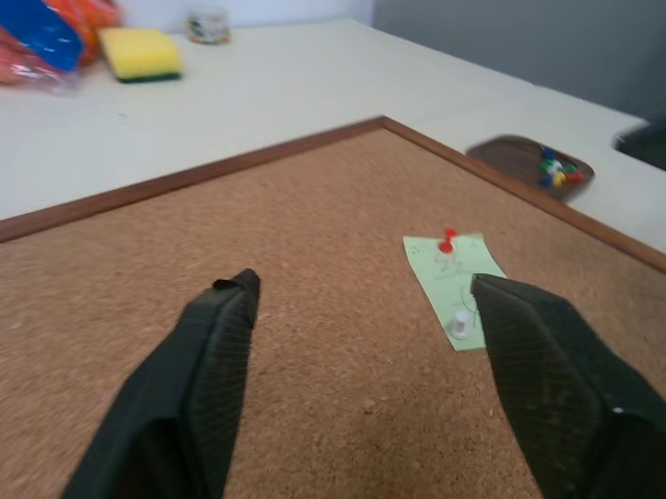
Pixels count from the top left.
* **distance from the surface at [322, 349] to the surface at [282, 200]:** 12 cm
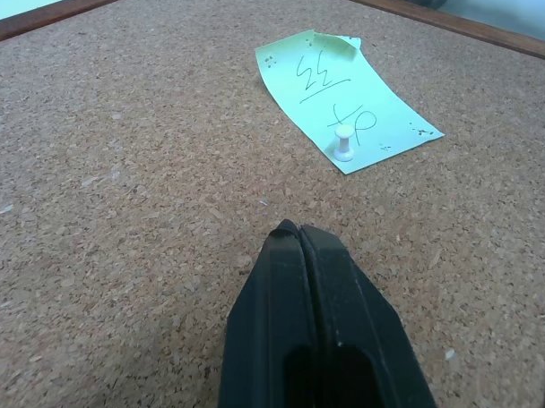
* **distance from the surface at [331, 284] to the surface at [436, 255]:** 5 cm
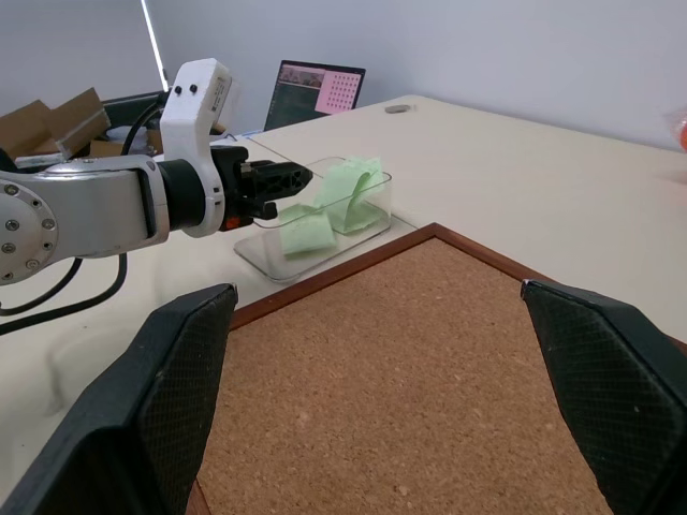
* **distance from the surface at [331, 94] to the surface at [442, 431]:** 87 cm
